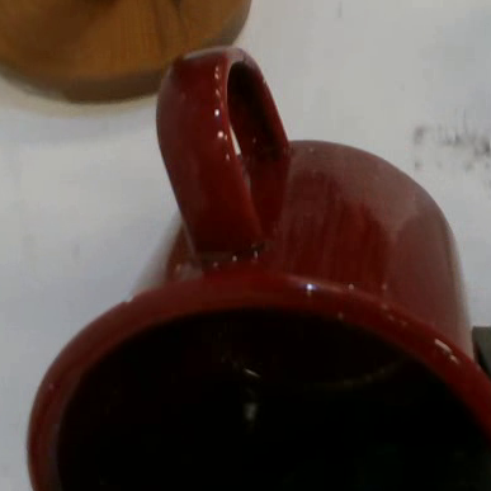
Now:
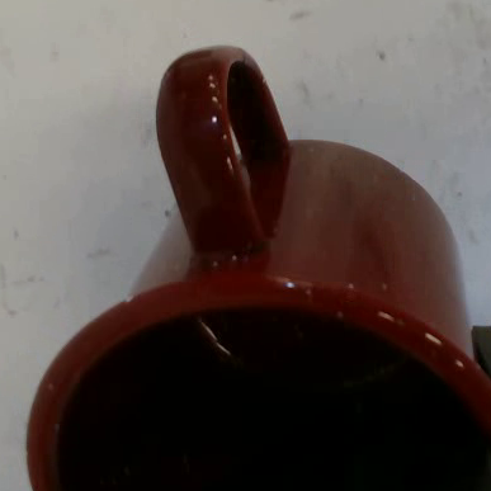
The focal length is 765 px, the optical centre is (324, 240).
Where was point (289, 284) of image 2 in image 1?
moved
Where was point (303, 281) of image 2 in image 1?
moved
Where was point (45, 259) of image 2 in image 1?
[14, 451]
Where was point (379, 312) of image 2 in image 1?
moved
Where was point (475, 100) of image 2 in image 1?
hidden
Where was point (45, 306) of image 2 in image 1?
out of view
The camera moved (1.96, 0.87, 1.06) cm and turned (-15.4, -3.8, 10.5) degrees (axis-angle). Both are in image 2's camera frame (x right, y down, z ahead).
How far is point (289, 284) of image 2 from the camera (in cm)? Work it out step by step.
Same point in image 1: it moved, so can't triangulate
Estimated depth ≈ 11.4 cm
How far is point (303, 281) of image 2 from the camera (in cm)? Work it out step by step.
Same point in image 1: it moved, so can't triangulate
Estimated depth ≈ 11.4 cm
